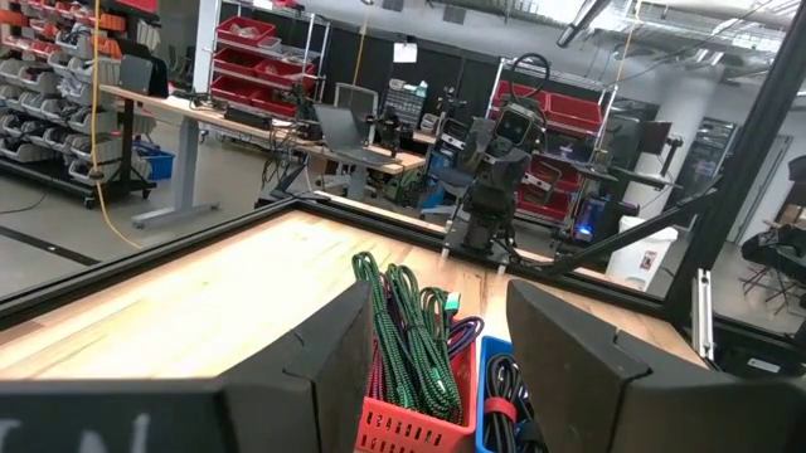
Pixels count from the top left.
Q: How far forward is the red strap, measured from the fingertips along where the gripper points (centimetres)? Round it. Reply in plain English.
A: Looks like 15 cm.
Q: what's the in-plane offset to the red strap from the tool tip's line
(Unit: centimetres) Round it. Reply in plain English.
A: It needs 6 cm to the right and 17 cm down.
